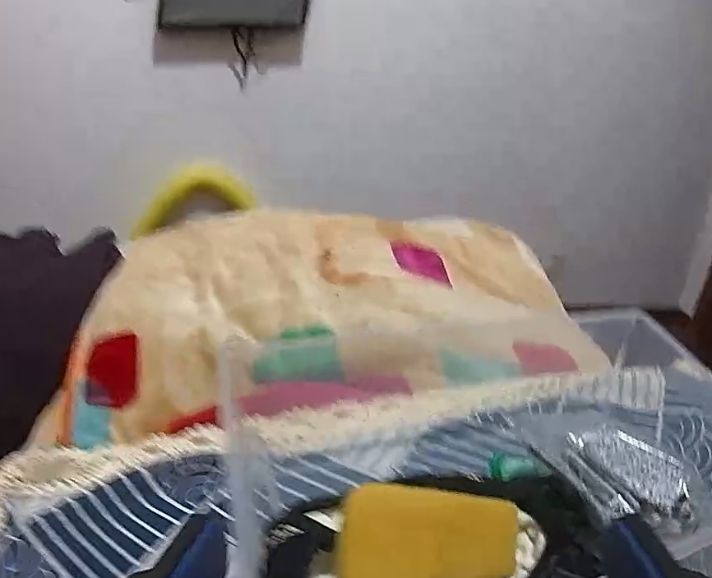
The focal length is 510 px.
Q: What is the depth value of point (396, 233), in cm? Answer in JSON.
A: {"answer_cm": 81.8}
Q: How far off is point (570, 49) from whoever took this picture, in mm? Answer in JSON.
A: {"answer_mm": 1482}
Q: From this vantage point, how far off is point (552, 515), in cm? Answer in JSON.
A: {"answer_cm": 18.1}
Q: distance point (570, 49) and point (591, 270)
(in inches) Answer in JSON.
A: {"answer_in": 35.7}
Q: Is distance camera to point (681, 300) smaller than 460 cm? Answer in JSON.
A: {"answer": true}
